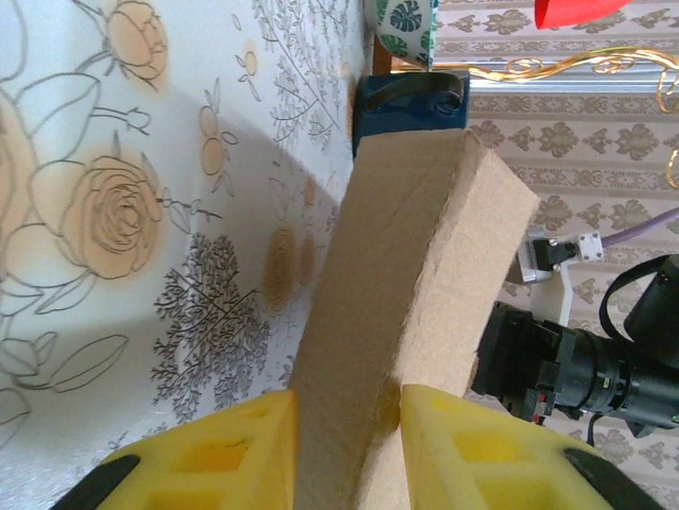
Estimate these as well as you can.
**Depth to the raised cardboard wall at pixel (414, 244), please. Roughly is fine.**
About 0.10 meters

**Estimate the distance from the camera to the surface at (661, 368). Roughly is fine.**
About 0.29 meters

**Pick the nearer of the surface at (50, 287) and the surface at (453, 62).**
The surface at (50, 287)

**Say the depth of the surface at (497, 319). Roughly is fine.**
About 0.29 meters

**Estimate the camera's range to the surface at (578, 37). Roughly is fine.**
About 0.67 meters

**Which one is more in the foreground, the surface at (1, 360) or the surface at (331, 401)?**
The surface at (1, 360)

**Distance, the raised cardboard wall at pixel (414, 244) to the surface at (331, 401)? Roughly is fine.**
About 0.04 meters

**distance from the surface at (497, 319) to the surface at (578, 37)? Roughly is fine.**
About 0.62 meters

